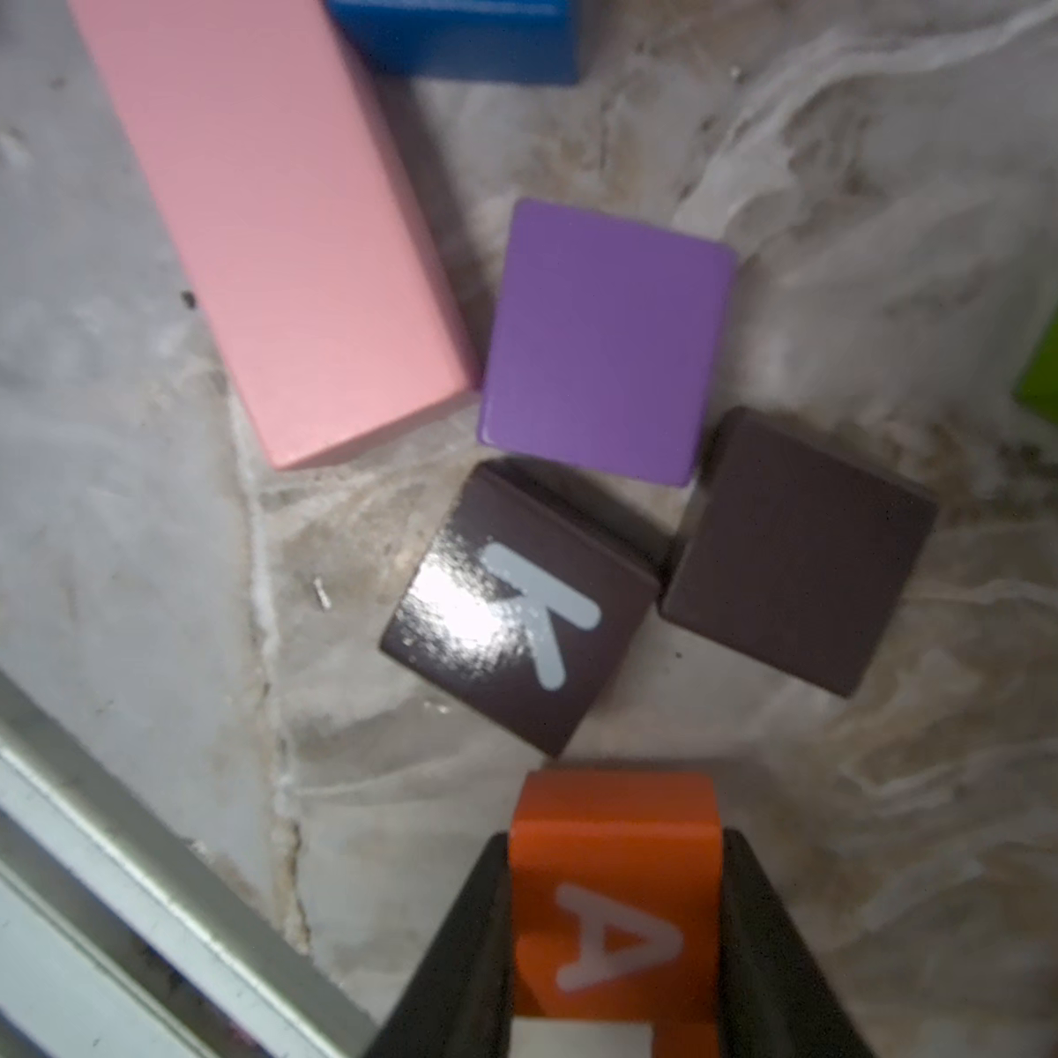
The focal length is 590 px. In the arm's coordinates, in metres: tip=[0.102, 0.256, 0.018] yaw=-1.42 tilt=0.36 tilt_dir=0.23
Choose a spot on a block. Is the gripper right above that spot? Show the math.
Block: at (615, 935)
Where the gripper would land: (621, 865)
Error right in the picture: about 0.000 m
Error up in the picture: about -0.001 m
Picture right, in the arm's axes = (cos(yaw), sin(yaw)) = (cos(-1.42), sin(-1.42)) = (0.150, -0.989)
Picture up, in the arm's axes = (-sin(yaw), cos(yaw)) = (0.989, 0.150)
Move = error right * picture right + error up * picture up = 0.000 * (0.150, -0.989) + (-0.001) * (0.989, 0.150) = (-0.001, 0.000) m
Goal = tip + move = (0.102, 0.256) + (-0.001, 0.000) = (0.101, 0.256) m
Length of the move = sqrt((-0.001)^2 + 0.000^2) = 0.001 m
Lined up (within 0.02 m)? 0.001 < 0.02, so yes
